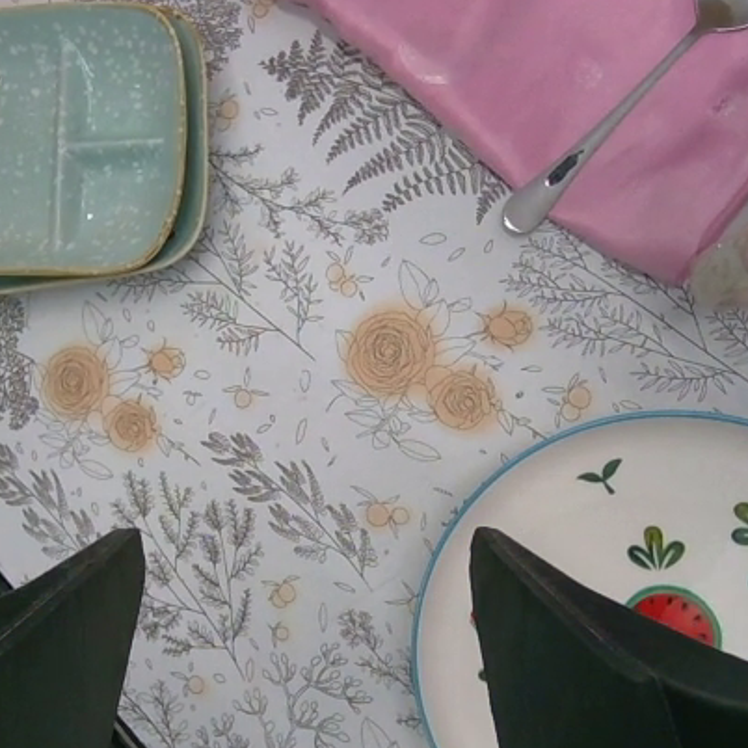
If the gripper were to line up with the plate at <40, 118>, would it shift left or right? Left
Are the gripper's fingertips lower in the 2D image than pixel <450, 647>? No
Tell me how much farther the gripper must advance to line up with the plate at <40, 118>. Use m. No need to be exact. 0.29 meters
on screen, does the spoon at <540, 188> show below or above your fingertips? Above
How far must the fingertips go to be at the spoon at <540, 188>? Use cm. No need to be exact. 25 centimeters
